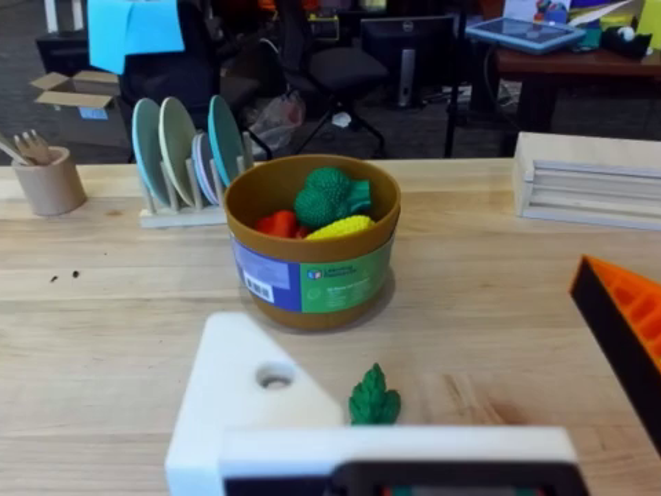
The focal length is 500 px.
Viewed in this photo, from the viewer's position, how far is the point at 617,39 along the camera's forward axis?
54.55 inches

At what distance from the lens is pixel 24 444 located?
33.7 cm

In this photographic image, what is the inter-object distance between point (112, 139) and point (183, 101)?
3.805 ft

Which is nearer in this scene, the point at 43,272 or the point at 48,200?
the point at 43,272

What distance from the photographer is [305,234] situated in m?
0.42

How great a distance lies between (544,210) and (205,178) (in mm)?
362

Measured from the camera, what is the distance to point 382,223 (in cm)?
36.2

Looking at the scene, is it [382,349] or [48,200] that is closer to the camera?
[382,349]

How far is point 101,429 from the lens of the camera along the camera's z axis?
34.4 centimetres

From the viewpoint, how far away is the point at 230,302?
1.463ft

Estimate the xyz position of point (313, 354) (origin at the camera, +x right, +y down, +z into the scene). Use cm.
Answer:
(-1.3, 8.4, 39.3)

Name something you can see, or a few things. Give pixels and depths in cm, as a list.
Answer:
- small green vegetable [373, 400]: 32.4 cm

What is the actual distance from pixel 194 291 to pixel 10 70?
473.3cm

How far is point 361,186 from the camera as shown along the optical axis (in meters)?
0.41

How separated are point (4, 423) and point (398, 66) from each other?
3.17 m

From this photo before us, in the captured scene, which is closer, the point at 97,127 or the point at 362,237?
the point at 362,237

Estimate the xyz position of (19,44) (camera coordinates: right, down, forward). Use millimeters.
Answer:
(-2963, -1939, 4873)

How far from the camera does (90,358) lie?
0.40m
